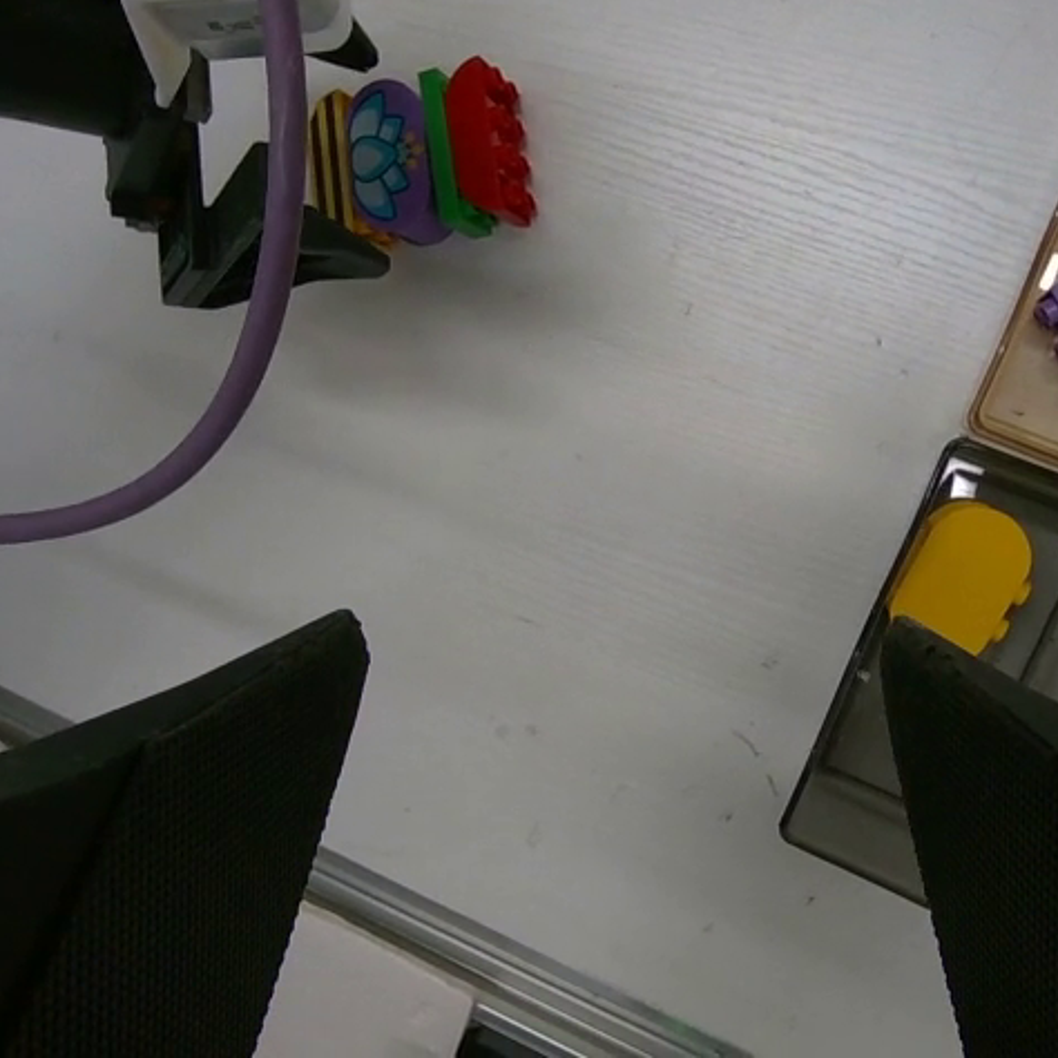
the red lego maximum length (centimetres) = 6.6
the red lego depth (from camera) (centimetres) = 36.1
